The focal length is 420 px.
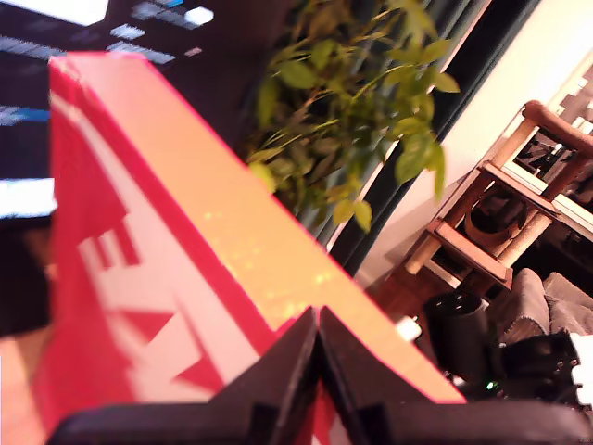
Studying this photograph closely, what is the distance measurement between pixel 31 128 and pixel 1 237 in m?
0.17

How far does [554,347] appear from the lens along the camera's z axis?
0.42 meters

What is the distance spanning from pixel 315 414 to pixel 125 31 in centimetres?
36.5

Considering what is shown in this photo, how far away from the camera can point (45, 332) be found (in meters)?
0.42

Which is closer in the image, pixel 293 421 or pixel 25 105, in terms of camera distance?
pixel 293 421

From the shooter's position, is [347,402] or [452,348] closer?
[347,402]

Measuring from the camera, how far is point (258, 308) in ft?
0.41

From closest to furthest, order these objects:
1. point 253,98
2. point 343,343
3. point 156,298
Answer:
point 343,343, point 156,298, point 253,98

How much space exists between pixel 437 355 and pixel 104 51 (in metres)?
0.43

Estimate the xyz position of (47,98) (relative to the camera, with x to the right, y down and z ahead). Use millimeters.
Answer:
(-212, -109, 345)

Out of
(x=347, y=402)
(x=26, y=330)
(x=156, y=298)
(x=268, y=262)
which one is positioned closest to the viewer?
(x=347, y=402)

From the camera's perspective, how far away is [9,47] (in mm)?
303

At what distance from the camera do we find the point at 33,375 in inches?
14.83

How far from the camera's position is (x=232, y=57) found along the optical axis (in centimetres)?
45.8

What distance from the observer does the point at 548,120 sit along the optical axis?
1.52m

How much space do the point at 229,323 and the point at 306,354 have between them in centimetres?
4.3

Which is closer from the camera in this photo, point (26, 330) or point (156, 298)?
point (156, 298)

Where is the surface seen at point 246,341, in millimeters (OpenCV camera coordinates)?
(-19, 35, 131)

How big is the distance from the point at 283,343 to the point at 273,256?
0.04 meters

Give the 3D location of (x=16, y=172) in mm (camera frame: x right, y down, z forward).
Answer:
(-250, -50, 363)

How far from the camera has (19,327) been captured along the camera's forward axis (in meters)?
0.41

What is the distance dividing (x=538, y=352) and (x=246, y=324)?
0.40 m

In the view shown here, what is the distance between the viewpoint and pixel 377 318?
0.14 metres
